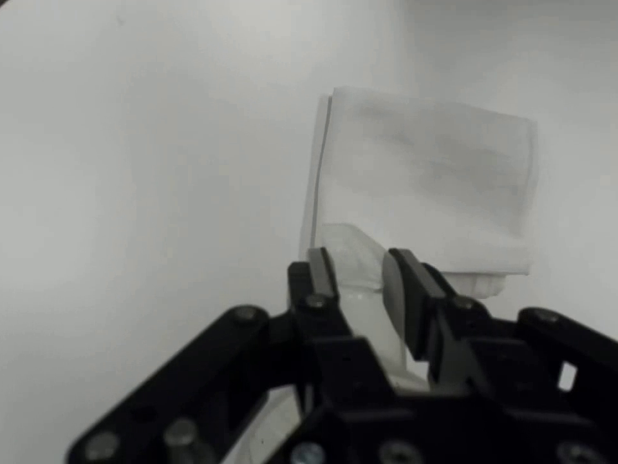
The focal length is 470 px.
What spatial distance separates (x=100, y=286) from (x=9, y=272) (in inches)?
2.76

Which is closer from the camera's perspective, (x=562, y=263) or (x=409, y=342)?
(x=409, y=342)

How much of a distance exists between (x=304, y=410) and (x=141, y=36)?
1.170 feet

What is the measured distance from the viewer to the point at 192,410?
9.0 centimetres

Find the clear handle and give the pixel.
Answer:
(372,316)

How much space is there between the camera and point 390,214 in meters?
0.394

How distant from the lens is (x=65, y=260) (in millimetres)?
361

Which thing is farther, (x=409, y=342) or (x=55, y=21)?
(x=55, y=21)

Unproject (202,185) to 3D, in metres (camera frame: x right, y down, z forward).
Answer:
(-0.088, -0.038, 0.382)

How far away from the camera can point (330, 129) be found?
15.54 inches

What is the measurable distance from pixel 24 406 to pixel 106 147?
21.3cm

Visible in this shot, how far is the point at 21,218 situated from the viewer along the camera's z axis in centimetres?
35.6

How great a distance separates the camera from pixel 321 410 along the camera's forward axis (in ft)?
0.301

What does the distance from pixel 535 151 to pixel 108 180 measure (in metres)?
0.350

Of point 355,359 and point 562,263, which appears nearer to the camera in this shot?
point 355,359

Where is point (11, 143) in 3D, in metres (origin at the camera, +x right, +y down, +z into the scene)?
(-0.234, -0.070, 0.356)

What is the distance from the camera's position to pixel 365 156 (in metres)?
0.393

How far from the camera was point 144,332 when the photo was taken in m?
0.371
